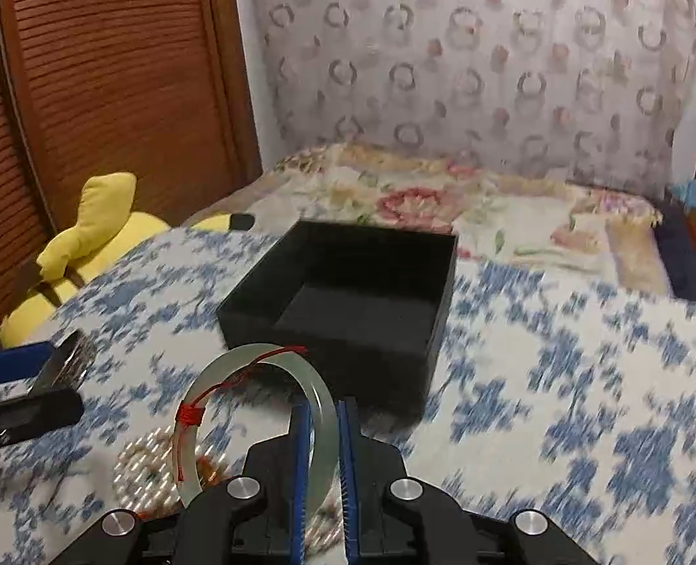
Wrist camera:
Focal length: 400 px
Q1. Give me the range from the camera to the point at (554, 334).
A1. 27.3 centimeters from the camera.

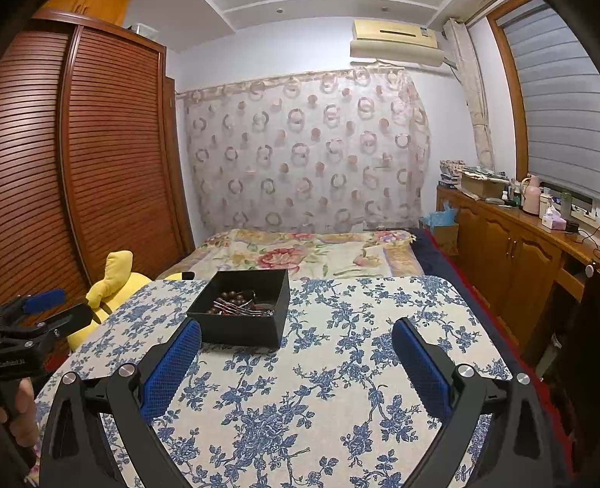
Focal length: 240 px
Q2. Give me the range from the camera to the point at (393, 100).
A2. 174.2 centimeters from the camera.

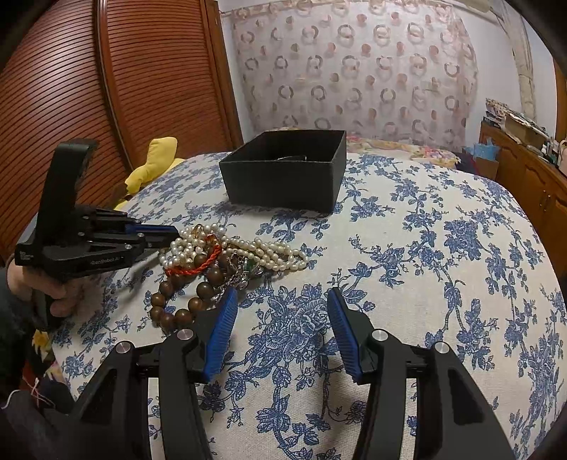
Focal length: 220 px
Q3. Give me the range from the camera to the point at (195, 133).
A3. 103.6 centimeters from the camera.

